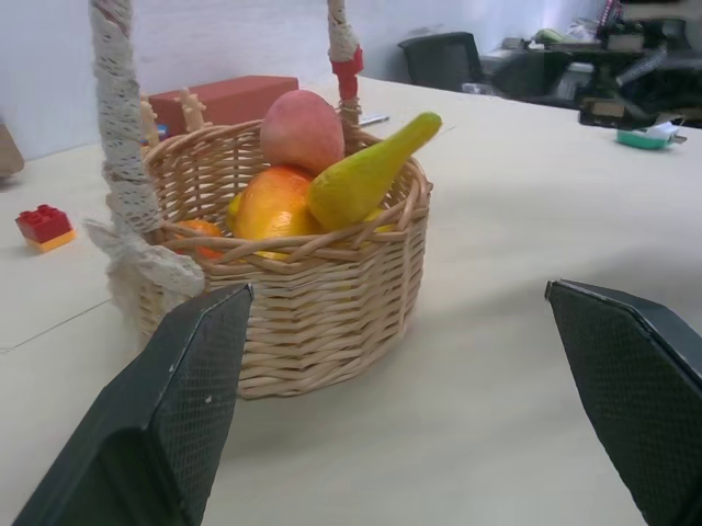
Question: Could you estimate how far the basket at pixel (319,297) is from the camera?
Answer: 7.8in

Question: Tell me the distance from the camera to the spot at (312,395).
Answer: 9.7in

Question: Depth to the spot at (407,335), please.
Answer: 11.1in

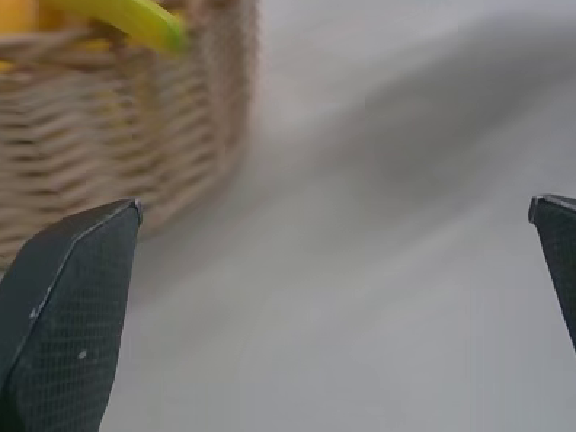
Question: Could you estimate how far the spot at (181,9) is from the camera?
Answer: 7.5in

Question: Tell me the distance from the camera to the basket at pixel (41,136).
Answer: 7.0in

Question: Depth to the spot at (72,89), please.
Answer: 6.8in

